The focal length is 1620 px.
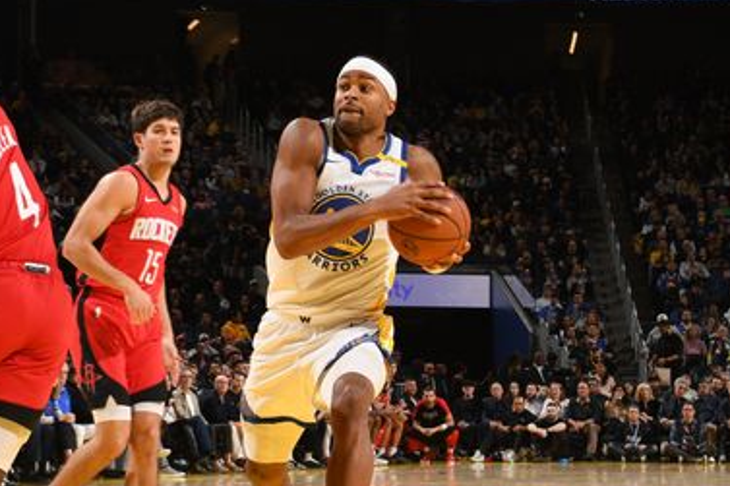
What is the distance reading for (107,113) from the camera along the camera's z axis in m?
33.1

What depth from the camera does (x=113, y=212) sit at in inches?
302

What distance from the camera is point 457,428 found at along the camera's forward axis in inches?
951

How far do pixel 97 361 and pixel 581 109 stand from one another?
2893 centimetres

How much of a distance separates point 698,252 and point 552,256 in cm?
266

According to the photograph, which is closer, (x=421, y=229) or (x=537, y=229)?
(x=421, y=229)

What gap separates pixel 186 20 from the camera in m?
37.5

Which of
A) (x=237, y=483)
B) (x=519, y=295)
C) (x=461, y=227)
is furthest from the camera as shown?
(x=519, y=295)

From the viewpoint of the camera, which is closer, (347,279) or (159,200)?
(347,279)

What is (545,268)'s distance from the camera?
97.3 feet

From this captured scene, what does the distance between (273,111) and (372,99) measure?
28850 millimetres

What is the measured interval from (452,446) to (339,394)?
18.0 metres

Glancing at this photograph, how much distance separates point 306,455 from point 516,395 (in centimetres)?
414

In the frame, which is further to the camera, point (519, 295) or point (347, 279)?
point (519, 295)

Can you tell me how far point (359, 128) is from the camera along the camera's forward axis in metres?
6.22

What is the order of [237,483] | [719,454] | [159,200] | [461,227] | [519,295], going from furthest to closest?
[519,295]
[719,454]
[237,483]
[159,200]
[461,227]

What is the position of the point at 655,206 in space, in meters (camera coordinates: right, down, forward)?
(5.65, -0.71, 31.82)

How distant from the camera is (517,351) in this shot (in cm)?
2888

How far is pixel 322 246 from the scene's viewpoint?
19.1 ft

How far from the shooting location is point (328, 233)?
570cm

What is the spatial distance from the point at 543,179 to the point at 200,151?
267 inches

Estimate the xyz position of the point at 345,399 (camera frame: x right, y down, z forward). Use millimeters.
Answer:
(-69, 560, 5769)

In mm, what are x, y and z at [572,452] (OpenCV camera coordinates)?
(3031, 3064, 23772)
